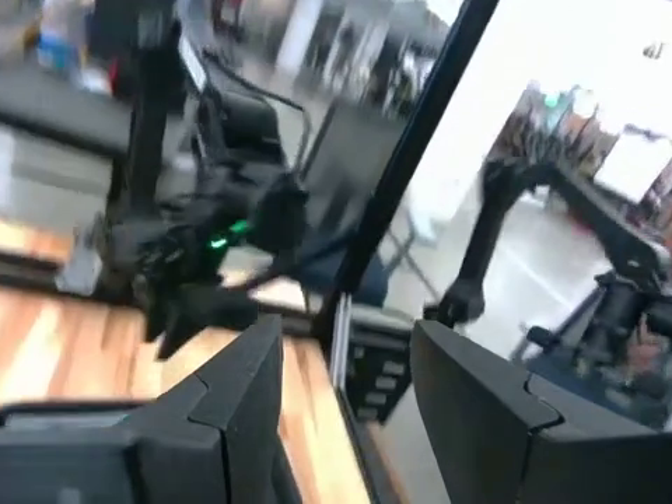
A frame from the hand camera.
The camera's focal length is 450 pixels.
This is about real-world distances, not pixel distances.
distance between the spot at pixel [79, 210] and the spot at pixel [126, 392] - 2.2 metres
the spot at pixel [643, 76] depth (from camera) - 4.1 metres
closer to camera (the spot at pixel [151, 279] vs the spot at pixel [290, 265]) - The spot at pixel [151, 279]
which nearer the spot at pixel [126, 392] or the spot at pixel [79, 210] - The spot at pixel [126, 392]
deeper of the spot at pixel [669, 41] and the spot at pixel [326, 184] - The spot at pixel [669, 41]
